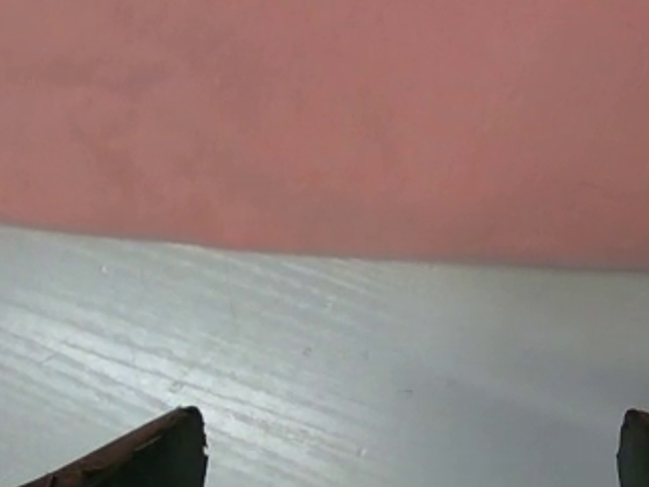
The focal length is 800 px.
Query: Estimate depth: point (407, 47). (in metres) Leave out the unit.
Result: 0.226
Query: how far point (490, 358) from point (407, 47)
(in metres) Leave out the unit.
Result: 0.090
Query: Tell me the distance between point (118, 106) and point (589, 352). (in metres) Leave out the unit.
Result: 0.155
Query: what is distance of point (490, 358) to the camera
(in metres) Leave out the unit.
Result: 0.224
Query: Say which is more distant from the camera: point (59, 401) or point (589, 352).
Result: point (59, 401)
